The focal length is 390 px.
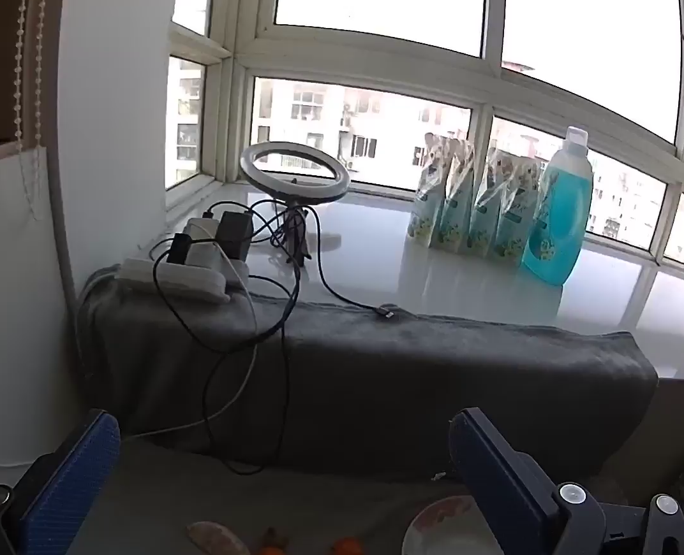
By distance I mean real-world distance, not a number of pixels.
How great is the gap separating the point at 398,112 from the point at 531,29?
1.768 feet

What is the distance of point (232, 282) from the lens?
1.539ft

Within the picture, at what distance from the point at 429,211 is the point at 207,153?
2.069ft

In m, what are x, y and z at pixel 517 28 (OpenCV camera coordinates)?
(0.563, -0.753, 0.937)

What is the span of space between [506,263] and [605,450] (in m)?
0.442

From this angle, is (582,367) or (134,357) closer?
(134,357)

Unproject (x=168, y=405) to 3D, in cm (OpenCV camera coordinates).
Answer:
(-21.7, 16.2, 44.2)

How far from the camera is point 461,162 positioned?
0.739m

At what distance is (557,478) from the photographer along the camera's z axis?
515 mm

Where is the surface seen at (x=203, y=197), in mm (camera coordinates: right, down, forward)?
(-315, -188, 856)

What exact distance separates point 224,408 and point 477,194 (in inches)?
24.82

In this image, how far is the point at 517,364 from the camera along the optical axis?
1.447ft

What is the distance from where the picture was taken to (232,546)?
33.2 cm

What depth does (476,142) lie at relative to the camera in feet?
3.502

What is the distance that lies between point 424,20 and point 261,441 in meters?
1.122

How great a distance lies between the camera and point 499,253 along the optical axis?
2.627ft

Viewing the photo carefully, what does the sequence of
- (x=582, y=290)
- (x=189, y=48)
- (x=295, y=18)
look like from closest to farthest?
(x=189, y=48) → (x=582, y=290) → (x=295, y=18)

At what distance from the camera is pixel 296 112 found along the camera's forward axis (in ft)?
3.532

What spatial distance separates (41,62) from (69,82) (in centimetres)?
5.7

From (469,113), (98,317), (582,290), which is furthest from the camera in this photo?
(469,113)

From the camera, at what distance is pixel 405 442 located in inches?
18.66

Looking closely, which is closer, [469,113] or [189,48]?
[189,48]

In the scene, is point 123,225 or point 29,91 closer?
point 29,91
